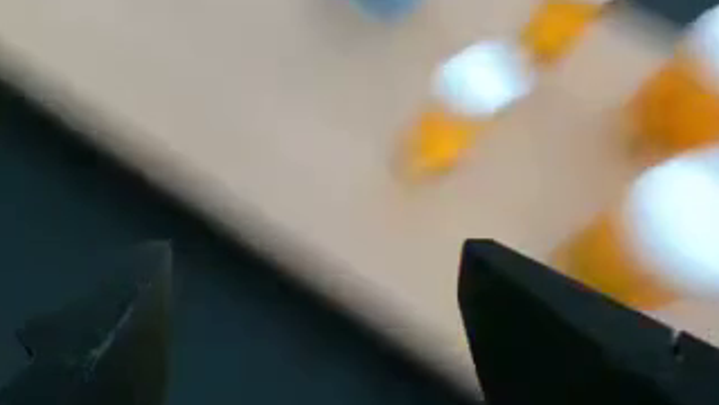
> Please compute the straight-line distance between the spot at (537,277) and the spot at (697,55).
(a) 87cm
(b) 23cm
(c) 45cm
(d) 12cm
b
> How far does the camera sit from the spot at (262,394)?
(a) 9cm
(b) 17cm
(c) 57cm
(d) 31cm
d
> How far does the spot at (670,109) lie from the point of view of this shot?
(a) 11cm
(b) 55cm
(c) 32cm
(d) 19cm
c
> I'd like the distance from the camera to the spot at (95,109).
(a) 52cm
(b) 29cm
b
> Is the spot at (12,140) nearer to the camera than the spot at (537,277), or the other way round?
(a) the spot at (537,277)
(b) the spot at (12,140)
a
